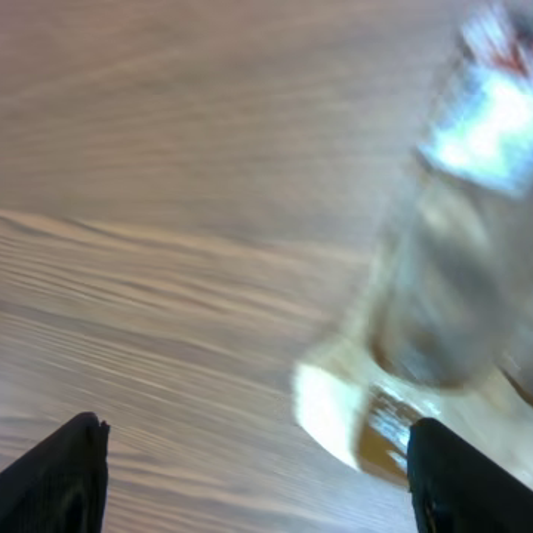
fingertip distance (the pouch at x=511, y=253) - 17.1 cm
